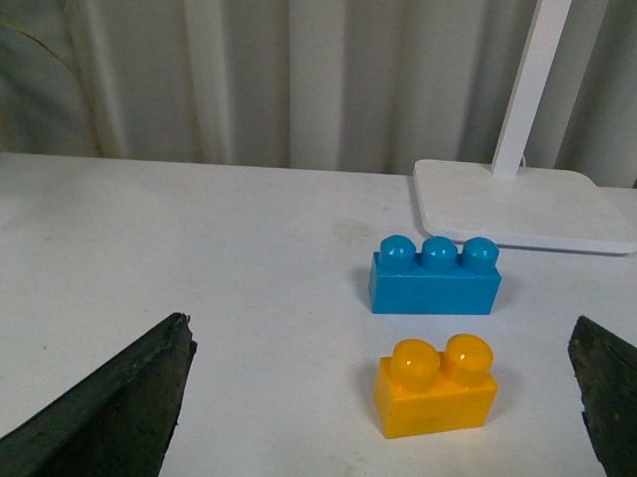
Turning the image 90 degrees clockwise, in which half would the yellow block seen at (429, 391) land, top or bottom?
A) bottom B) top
A) bottom
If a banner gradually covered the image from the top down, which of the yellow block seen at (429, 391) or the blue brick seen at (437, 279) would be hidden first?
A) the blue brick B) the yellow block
A) the blue brick
